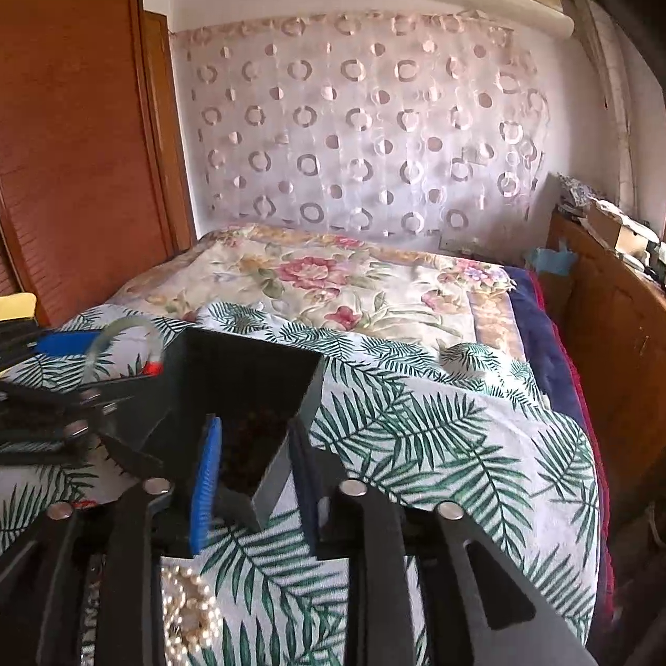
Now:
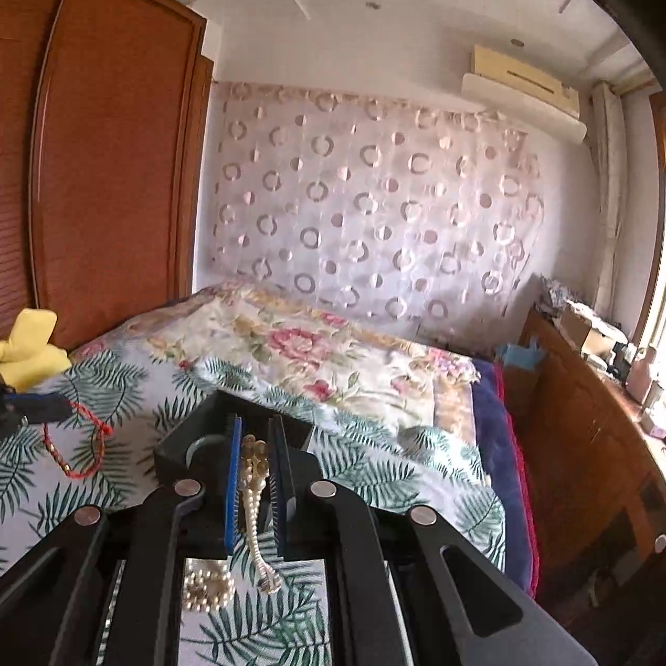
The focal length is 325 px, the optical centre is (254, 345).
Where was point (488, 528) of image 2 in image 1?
[578, 476]
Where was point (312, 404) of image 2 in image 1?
[337, 335]
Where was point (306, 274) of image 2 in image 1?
[312, 203]
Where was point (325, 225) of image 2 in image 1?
[321, 149]
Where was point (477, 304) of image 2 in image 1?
[497, 209]
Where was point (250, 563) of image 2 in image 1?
[245, 580]
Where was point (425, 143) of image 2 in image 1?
[408, 49]
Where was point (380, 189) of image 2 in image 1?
[371, 103]
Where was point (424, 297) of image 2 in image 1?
[440, 208]
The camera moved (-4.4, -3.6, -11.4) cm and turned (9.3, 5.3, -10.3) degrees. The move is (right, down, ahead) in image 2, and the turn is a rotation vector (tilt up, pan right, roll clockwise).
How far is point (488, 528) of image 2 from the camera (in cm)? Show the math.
In image 1: (578, 476)
Lens distortion: too large to triangulate
Depth ≈ 26.4 cm
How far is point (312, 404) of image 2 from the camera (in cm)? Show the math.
In image 1: (337, 335)
Lens distortion: small
Without the rotation = (337, 335) rotated by (-9.3, -5.3, 10.3) degrees = (302, 400)
Shift in x = 302 - 312 = -10 px
Pixels from centre = 302 - 254 = 48 px
Depth = (focal length · move right - pixels from centre · move ahead) / shift = (325 · (-4.4) - 48 · (-11.4)) / (-10) = (-1430 - (-547.2)) / (-10) = -882.8 / (-10) = 88.3 cm
